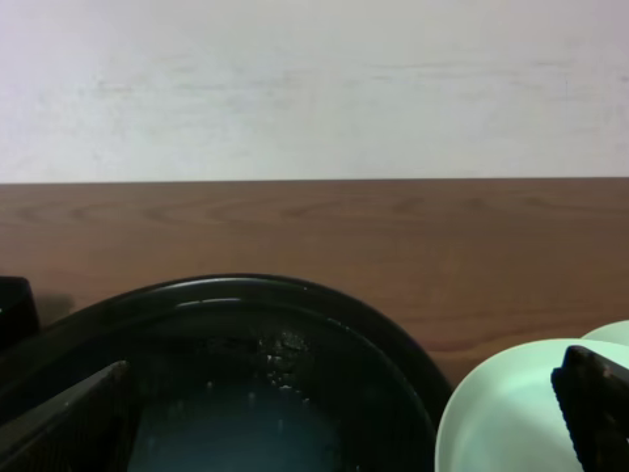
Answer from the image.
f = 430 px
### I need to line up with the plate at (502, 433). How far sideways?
right by 9.3 centimeters

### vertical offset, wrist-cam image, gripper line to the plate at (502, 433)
down by 13.0 centimeters

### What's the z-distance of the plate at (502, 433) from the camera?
23.9 centimeters

